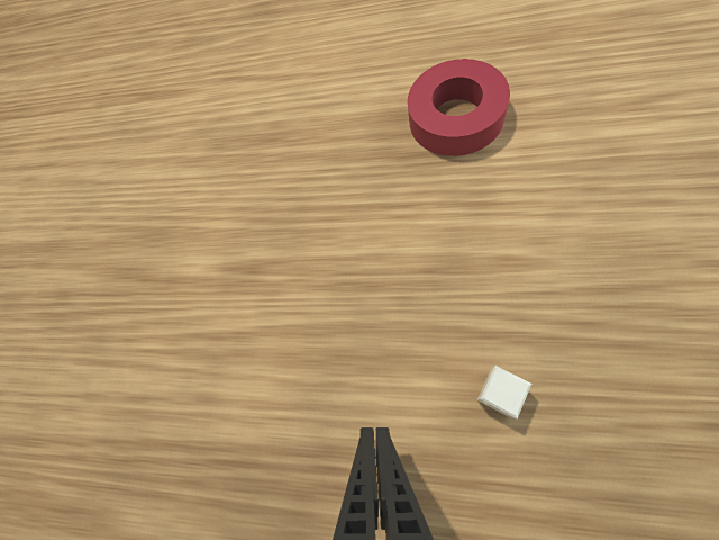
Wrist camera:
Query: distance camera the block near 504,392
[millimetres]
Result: 175
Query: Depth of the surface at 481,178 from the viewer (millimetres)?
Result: 237
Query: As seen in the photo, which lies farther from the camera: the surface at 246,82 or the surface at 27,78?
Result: surface at 27,78
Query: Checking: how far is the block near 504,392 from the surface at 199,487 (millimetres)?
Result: 172
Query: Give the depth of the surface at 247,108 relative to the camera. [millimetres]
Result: 301
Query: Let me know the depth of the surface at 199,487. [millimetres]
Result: 205
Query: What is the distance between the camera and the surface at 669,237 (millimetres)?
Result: 201
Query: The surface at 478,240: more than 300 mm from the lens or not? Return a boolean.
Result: False
